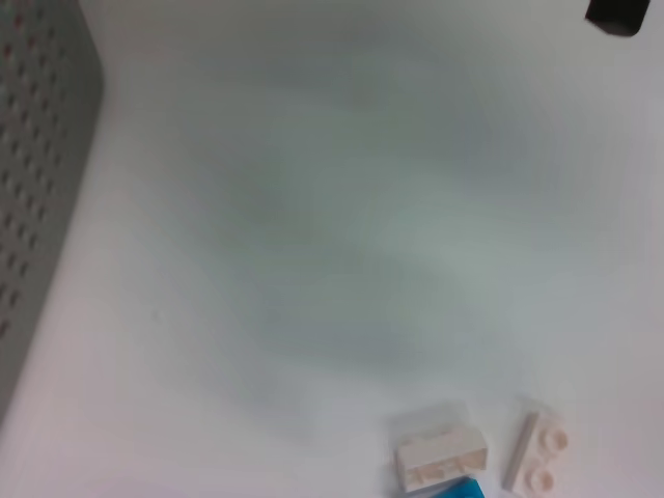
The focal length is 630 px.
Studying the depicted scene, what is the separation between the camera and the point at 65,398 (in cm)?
23.6

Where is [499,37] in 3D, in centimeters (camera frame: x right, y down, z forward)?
(8.2, -10.1, 29.9)

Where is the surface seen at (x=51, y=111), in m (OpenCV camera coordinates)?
(-0.091, -0.047, 0.212)

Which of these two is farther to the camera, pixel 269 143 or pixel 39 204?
pixel 269 143

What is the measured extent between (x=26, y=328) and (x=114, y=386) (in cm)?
3.8

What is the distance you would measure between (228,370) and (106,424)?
4.8 centimetres

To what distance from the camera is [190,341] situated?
0.806 ft

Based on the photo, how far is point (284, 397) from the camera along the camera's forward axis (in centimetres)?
24.2

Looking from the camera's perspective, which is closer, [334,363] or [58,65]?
[58,65]

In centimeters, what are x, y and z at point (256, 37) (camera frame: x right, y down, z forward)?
(-3.1, -9.8, 29.0)

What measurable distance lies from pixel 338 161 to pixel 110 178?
0.096 meters

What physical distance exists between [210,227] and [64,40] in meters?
0.086

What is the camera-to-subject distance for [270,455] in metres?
0.235

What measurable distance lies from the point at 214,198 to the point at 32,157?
7.8 cm

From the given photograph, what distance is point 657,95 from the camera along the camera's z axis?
29.6 centimetres

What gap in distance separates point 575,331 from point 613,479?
0.188 ft

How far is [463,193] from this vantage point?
273mm

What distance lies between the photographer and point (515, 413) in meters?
0.247

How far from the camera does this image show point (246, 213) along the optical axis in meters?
0.264

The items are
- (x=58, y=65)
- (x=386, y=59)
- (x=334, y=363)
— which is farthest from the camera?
(x=386, y=59)

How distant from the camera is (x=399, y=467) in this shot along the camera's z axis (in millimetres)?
233

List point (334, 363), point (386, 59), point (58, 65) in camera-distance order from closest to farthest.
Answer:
point (58, 65) < point (334, 363) < point (386, 59)

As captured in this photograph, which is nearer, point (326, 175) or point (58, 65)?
point (58, 65)
